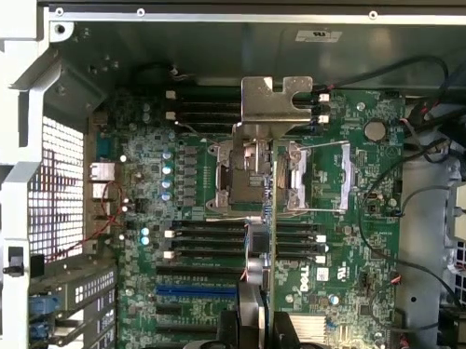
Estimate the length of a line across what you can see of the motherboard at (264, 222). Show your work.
Real size ≈ 28.4 cm
Edge pixels: (115, 220), (398, 224)
Apparent size = √((398 − 115)² + (224 − 220)²) = 283 px
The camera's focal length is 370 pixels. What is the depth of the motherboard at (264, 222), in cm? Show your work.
Distance from the camera = focal length × real size ÷ apparent size = 370 × 28.4 ÷ 283 = 37.1 cm
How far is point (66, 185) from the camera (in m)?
0.304
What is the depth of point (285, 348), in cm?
11.7
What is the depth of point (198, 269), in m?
0.371
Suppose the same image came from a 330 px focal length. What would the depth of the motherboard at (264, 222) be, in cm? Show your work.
Distance from the camera = focal length × real size ÷ apparent size = 330 × 28.4 ÷ 283 = 33.1 cm
